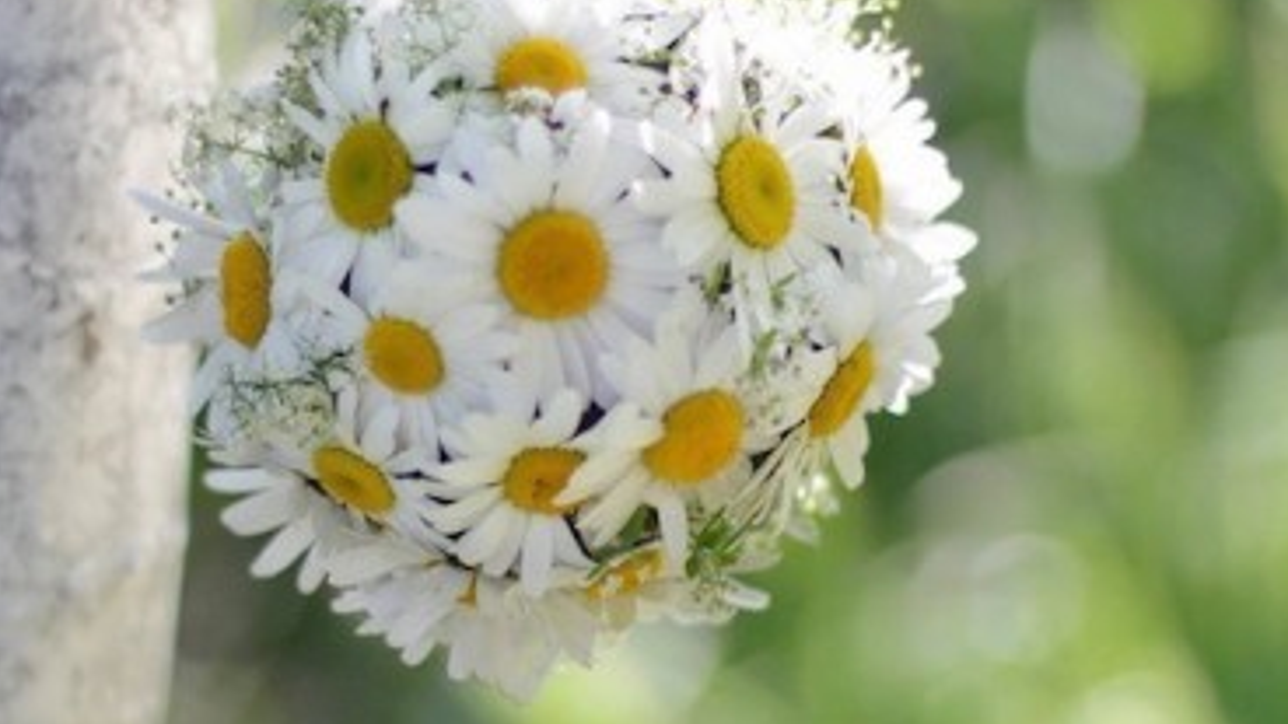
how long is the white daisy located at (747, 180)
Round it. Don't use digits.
Five centimetres.
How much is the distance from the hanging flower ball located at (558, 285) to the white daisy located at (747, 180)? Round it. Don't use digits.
Four centimetres.
